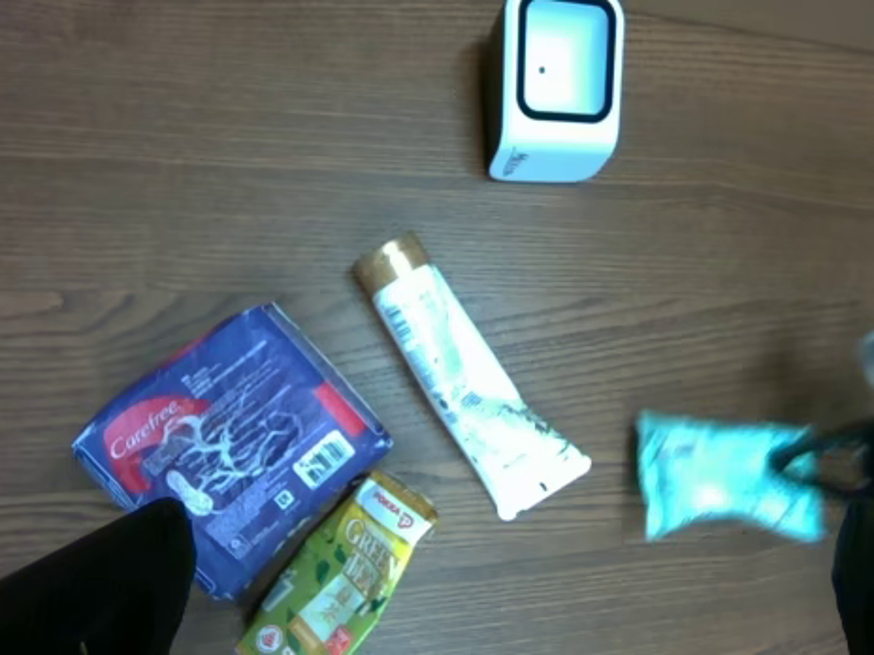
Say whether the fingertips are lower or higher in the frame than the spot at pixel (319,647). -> Higher.
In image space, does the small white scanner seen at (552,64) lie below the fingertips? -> No.
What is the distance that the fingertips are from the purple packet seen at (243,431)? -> Roughly 0.295 m.
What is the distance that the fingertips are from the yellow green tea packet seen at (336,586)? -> Roughly 0.314 m.
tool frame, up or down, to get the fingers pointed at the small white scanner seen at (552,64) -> Up.
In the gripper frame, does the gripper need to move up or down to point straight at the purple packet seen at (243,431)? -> Down.
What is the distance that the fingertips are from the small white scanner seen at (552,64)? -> Roughly 0.389 m.
